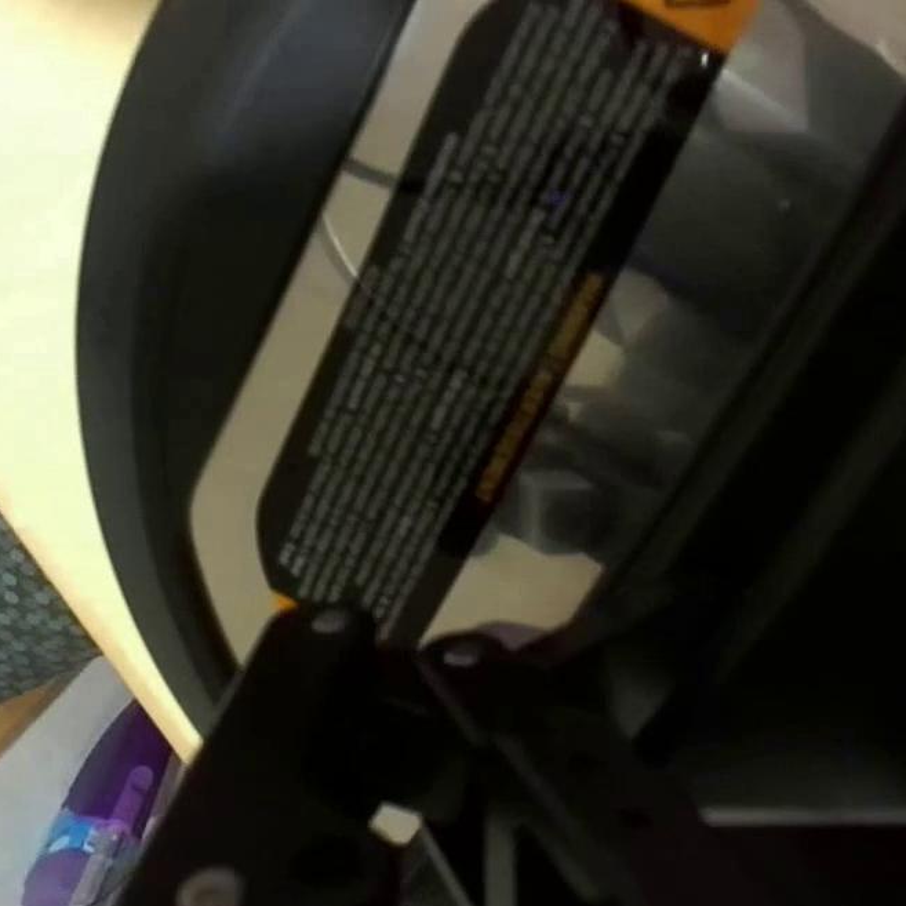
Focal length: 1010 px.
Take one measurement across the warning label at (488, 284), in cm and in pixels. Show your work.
Real span ≈ 3.8 cm
Edge pixels: (378, 229), (585, 333)
Span in the image = √((585 − 378)² + (333 − 229)²) = 232 px
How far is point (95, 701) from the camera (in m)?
1.444
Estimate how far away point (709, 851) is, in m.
0.081
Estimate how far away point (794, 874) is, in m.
0.089
